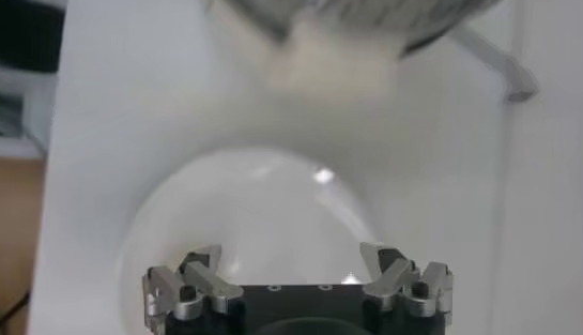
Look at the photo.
(1) What's nearer the camera in this picture, the spot at pixel 71,267 or the spot at pixel 569,299?
Solution: spot at pixel 71,267
(2) Find a plate and give the pixel.
Solution: 252,214
